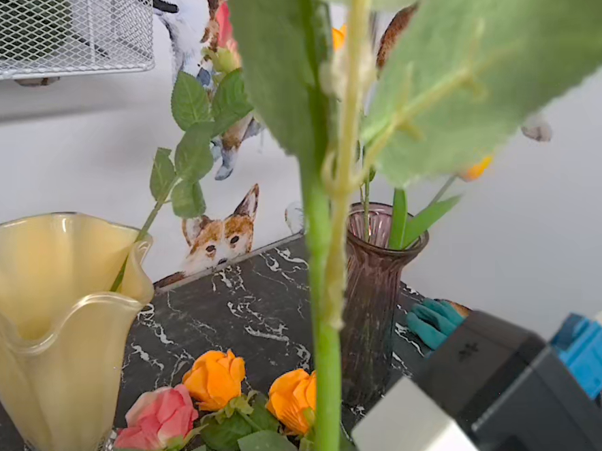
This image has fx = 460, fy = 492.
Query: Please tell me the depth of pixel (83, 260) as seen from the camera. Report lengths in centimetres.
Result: 39.9
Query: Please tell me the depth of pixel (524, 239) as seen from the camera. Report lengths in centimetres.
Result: 69.4
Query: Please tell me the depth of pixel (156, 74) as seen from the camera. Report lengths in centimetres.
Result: 56.0
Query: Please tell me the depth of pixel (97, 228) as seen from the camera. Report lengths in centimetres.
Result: 39.6
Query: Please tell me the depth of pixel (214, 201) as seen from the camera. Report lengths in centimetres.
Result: 70.8
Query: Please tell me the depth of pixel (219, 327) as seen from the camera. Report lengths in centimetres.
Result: 62.9
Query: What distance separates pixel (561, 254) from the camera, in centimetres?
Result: 65.7
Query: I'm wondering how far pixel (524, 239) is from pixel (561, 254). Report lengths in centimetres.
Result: 5.7
